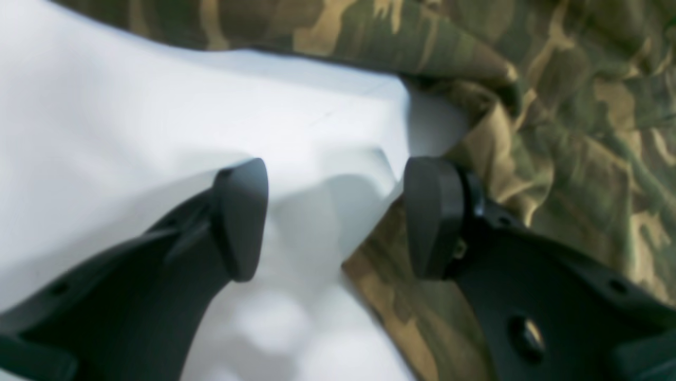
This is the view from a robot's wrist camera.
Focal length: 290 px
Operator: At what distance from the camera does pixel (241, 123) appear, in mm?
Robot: 125
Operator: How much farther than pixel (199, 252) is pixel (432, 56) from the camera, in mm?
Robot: 48
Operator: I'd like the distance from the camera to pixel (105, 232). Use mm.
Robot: 110
